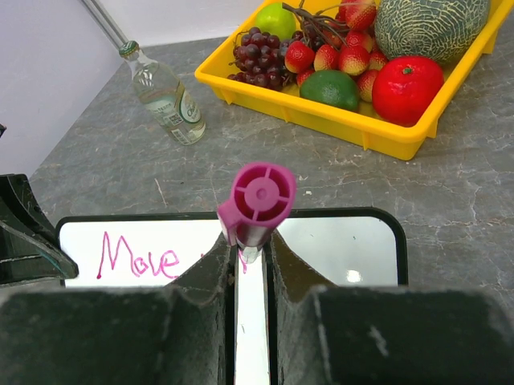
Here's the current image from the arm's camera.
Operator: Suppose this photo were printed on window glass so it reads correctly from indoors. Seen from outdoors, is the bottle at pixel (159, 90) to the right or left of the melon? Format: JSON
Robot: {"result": "right"}
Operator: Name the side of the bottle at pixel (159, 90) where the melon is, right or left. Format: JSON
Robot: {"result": "right"}
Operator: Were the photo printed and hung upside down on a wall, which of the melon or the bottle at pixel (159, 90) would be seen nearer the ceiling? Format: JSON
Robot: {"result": "the bottle"}
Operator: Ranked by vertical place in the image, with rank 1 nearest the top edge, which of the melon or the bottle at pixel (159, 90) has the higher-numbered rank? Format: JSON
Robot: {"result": "the bottle"}
